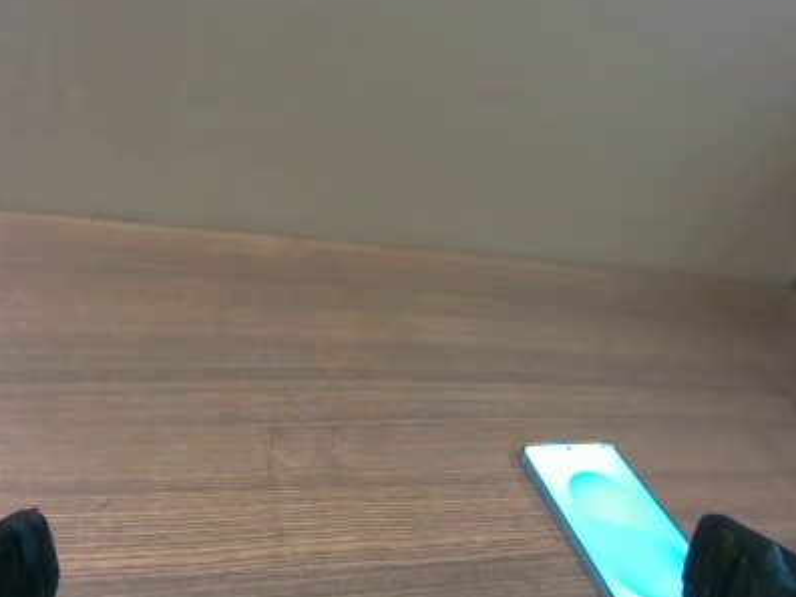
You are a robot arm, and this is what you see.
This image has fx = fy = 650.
Q: How much does the wrist need to advance for the fingertips to be even with the phone in centimeters?
A: 19.7 centimetres
Q: left shift needed to align gripper with the phone? (Y/N)
A: N
